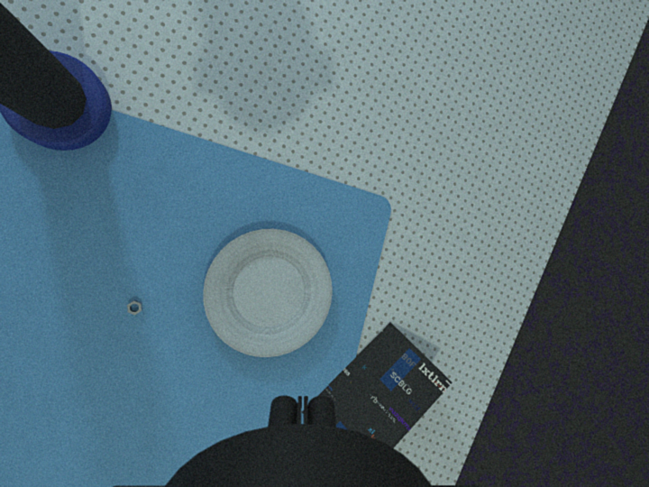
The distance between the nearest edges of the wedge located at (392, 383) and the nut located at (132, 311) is 21 centimeters.
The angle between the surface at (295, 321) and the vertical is 62°.
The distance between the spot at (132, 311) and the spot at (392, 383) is 30 centimeters.
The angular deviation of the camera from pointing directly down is 15°.
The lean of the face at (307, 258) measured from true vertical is 74°.
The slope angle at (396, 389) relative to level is 30°.
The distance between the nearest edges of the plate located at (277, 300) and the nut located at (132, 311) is 6 centimeters.
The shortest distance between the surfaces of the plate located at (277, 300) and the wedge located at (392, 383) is 6 centimeters.
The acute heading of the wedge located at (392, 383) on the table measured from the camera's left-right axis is 41°.
